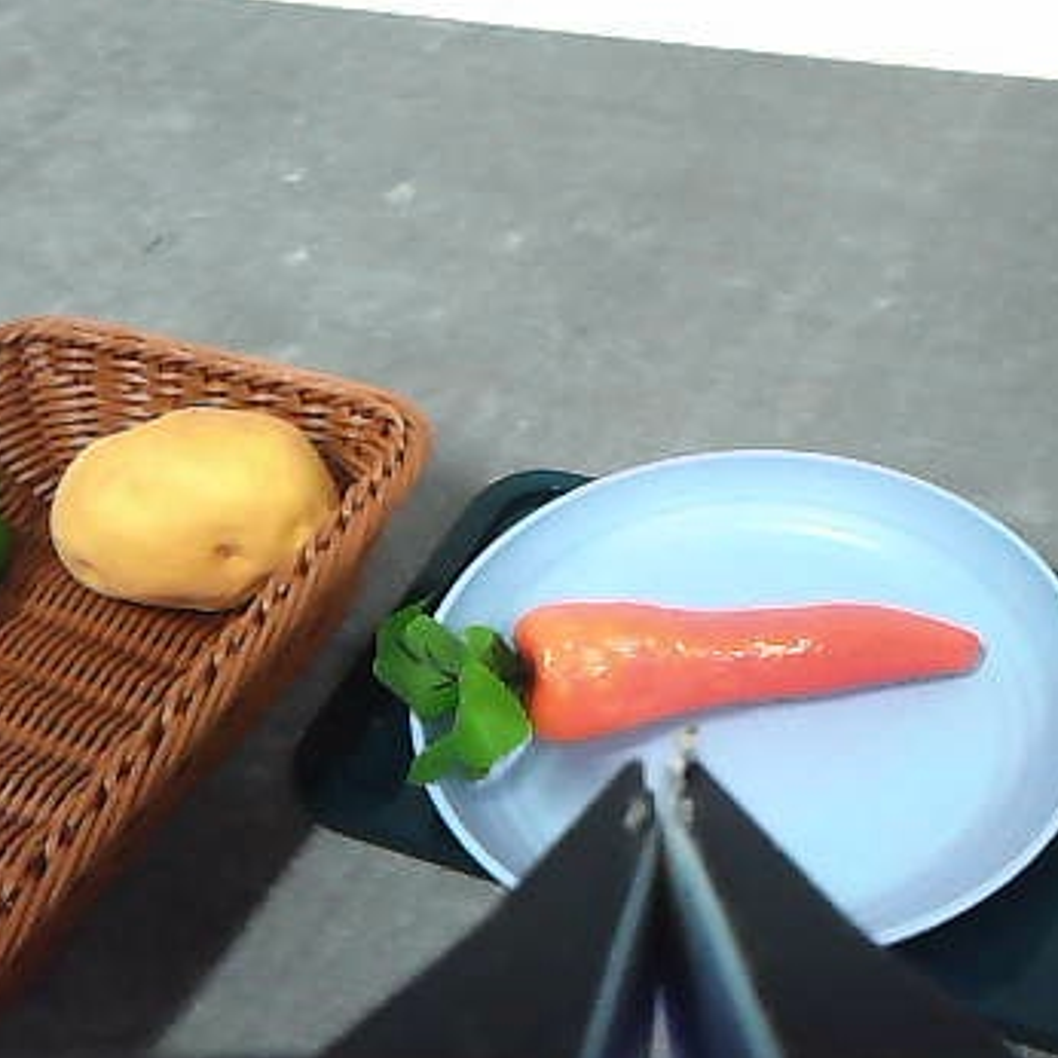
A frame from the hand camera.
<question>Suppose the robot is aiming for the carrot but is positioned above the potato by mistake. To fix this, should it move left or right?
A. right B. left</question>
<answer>A. right</answer>
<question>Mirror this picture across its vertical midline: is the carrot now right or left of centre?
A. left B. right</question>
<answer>A. left</answer>
